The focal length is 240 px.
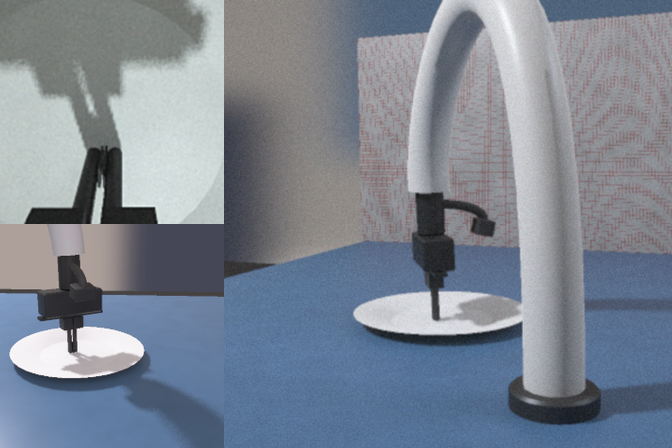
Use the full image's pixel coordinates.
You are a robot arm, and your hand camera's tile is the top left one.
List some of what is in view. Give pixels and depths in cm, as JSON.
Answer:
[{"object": "plate", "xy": [77, 55], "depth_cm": 12.2}]

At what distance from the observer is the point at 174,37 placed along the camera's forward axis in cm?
11.7

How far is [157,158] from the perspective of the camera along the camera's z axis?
0.460ft

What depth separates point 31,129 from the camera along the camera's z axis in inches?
5.39

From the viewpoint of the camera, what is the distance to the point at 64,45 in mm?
121
